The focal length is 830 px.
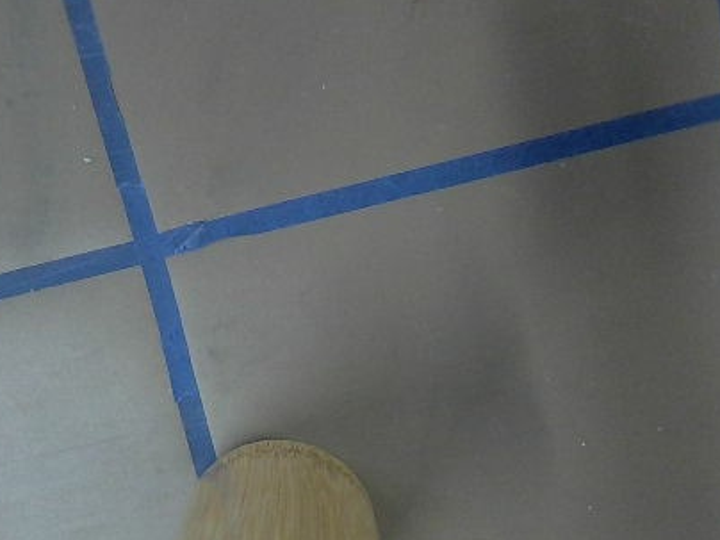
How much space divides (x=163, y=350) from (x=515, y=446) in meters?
0.150

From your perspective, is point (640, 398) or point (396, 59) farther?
point (640, 398)

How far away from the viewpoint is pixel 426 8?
32.0 centimetres

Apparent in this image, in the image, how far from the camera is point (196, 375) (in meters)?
0.332

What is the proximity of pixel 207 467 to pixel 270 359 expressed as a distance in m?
0.053

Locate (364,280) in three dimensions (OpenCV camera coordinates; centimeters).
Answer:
(0.2, 0.4, 33.1)

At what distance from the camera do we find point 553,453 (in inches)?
13.58

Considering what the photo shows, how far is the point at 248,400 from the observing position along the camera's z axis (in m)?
0.334

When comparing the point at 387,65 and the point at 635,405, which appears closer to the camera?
the point at 387,65

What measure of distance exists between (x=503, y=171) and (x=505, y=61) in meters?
0.041

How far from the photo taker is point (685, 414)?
346 millimetres

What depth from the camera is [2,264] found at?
0.322m

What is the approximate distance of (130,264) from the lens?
0.325m

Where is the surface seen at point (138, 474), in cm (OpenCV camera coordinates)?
(-9.2, 8.5, 33.5)

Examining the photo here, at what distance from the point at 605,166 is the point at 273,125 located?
12.9 centimetres

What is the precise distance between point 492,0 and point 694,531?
231 millimetres

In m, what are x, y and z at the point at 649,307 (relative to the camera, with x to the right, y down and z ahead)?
(0.114, 0.015, 0.339)

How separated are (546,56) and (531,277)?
0.084 meters

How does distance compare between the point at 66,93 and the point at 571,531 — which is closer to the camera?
the point at 66,93

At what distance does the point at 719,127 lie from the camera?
1.090ft

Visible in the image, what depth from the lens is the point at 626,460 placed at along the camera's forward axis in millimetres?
347
